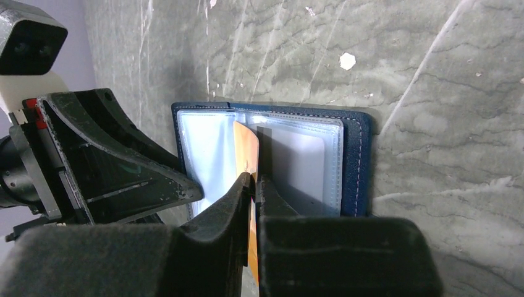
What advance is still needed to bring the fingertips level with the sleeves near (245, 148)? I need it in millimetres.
approx. 21 millimetres
